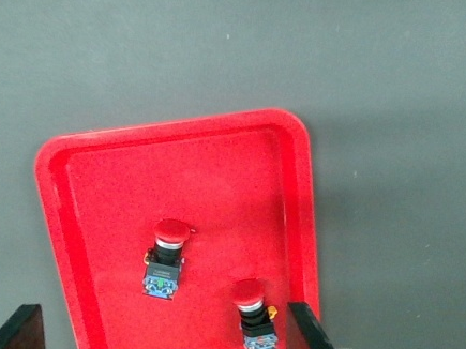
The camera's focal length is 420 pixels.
If the end effector travels 12 cm straight along where it's pointed, does it stop short of the tray located at 72,232?
Yep.
Tell me if the tray located at 72,232 is further right than the fingers.
Nope.
